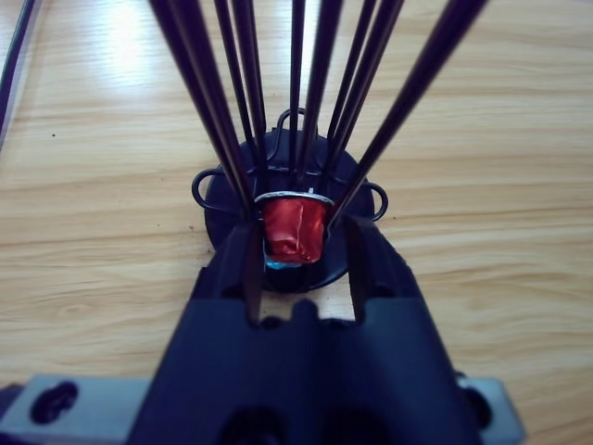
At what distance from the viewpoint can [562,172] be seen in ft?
0.69

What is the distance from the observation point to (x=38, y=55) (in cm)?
19.8

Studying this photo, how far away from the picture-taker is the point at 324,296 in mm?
177

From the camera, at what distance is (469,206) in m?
0.20

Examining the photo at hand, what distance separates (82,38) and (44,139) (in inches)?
3.42

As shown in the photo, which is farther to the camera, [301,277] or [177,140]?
[177,140]

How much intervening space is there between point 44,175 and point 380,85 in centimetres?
24.7

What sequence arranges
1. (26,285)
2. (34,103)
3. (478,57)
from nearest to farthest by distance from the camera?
(26,285) < (34,103) < (478,57)

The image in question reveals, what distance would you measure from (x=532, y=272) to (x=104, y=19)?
1.218 ft

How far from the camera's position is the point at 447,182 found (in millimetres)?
200

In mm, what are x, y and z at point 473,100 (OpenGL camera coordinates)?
(134, 107, -217)

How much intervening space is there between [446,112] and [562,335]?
17.8cm

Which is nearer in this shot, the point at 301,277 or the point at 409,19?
the point at 301,277

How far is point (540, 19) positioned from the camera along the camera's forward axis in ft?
0.79

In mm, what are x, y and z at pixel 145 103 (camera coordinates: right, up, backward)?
(-114, 94, -195)

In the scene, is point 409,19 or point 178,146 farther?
point 409,19

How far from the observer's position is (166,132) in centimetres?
19.2

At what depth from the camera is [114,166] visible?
0.18 m

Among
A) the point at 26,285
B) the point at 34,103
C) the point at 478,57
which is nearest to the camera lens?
the point at 26,285

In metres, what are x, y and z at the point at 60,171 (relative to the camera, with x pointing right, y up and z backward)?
(-0.163, 0.043, -0.181)

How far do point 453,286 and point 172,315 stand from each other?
0.18 m

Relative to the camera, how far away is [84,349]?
0.524ft

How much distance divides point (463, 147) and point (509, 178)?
0.133 ft
